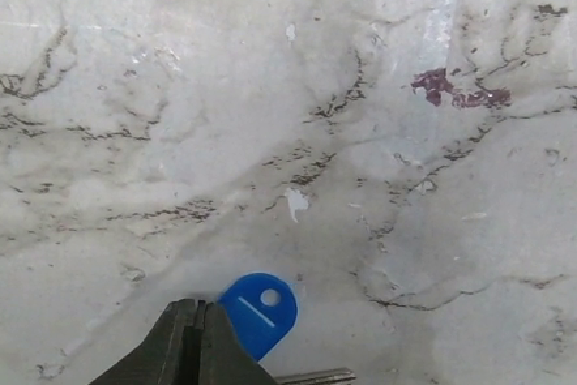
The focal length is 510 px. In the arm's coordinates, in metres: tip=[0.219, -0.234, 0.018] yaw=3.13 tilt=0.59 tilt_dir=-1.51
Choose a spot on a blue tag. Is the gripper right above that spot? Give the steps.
Blue tag: pixel (261, 306)
Spot straight below the gripper: (199, 306)
Gap right in the image ~ 0.019 m
Gap up in the image ~ 0.001 m
Image right, in the arm's axes = (cos(yaw), sin(yaw)) = (cos(3.13), sin(3.13)) = (-1.000, 0.012)
Image up, in the arm's axes = (-sin(yaw), cos(yaw)) = (-0.012, -1.000)
Move = gap right * image right + gap up * image up = 0.019 * (-1.000, 0.012) + 0.001 * (-0.012, -1.000) = (-0.019, -0.001) m
Goal = tip + move = (0.219, -0.234) + (-0.019, -0.001) = (0.200, -0.235) m
Length of the move = sqrt((-0.019)**2 + (-0.001)**2) = 0.019 m
Lined up (within 0.02 m)? 0.019 < 0.02, so yes
